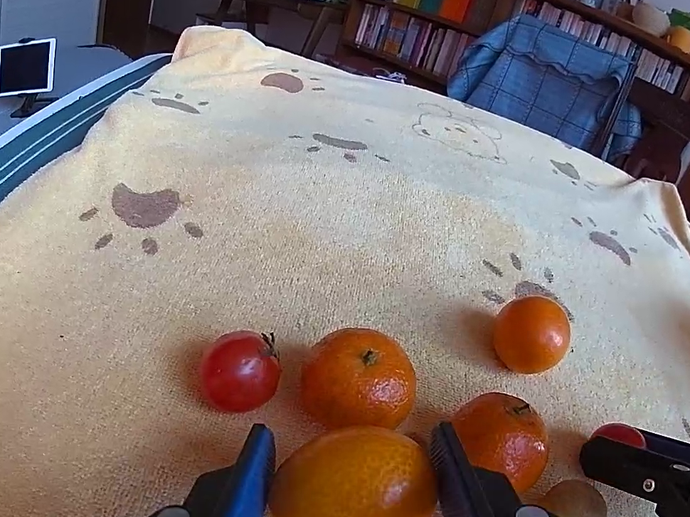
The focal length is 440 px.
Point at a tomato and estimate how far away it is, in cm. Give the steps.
Position in the image: (240, 370)
Edges: (200, 371), (281, 371)
Size in pixels = 281 - 200 = 81 px
Actual size ~ 2.8 cm
Depth = focal length * actual size / size in pixels = 440 * 2.8 / 81 = 15.2 cm
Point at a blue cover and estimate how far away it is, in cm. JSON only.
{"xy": [535, 75], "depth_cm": 115.8}
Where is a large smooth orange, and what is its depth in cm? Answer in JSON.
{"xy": [354, 496], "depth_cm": 9.7}
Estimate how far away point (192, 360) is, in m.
0.160
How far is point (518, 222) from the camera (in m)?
0.300
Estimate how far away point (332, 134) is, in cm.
32.6
